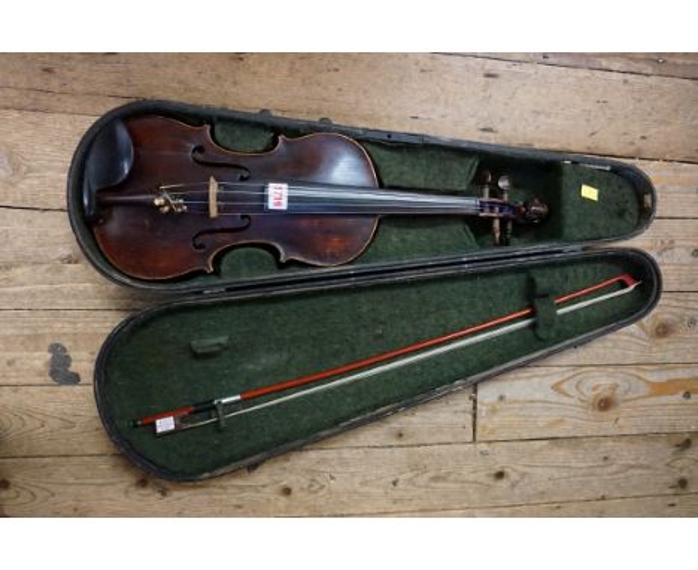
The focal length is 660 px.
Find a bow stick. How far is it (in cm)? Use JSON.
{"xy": [370, 363], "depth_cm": 88.0}
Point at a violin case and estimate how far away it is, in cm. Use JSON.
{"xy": [358, 294], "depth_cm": 87.9}
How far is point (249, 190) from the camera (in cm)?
81.1
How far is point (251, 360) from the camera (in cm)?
86.3
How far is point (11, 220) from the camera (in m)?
0.880
